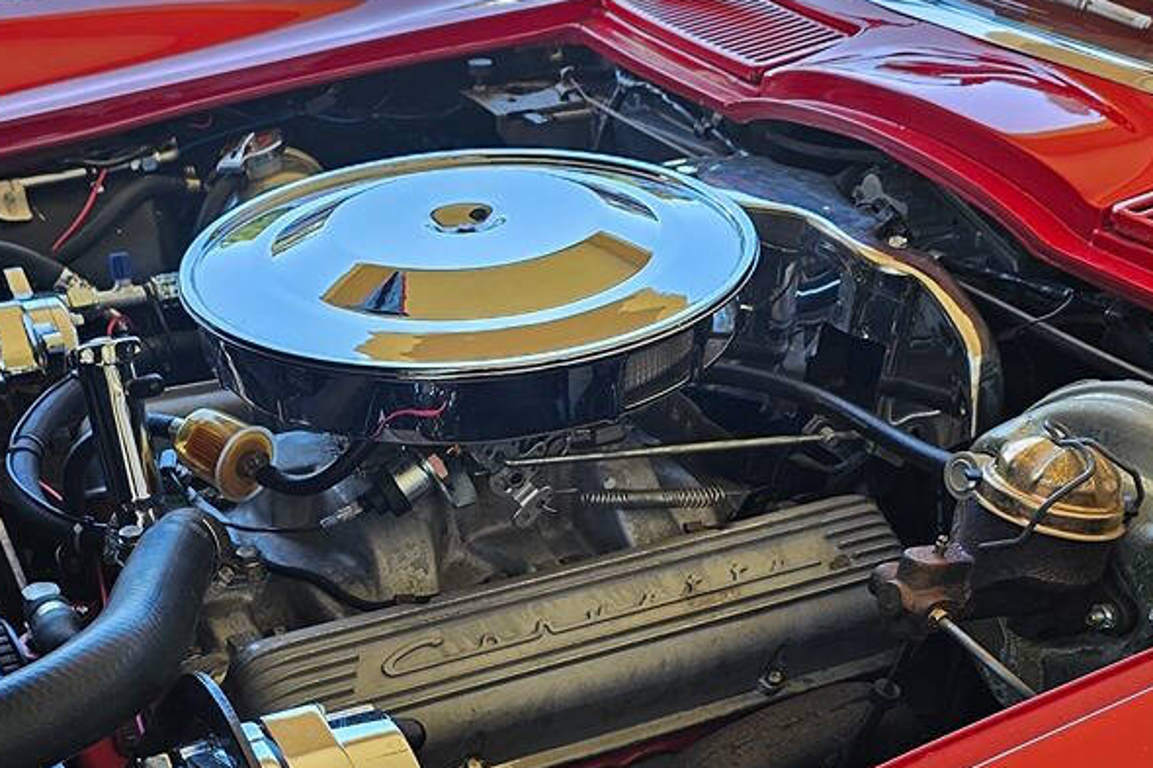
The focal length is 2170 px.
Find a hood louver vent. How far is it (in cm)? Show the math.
Pixel: (729, 28)
Opposite edges: (616, 0), (837, 40)
Span in pixels = sqrt((837 - 616)^2 + (40 - 0)^2) = 225 px
Real span ≈ 21.1 cm
Distance = focal length * real span / span in pixels = 2170 * 21.1 / 225 = 203.5 cm
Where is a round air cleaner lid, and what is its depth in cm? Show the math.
Pixel: (468, 296)
Opposite edges: (192, 309), (753, 264)
Span in pixels = sqrt((753 - 192)^2 + (309 - 264)^2) = 563 px
Real span ≈ 37.8 cm
Distance = focal length * real span / span in pixels = 2170 * 37.8 / 563 = 145.7 cm
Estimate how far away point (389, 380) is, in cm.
138.0
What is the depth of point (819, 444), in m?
1.61
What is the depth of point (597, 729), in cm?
143.4
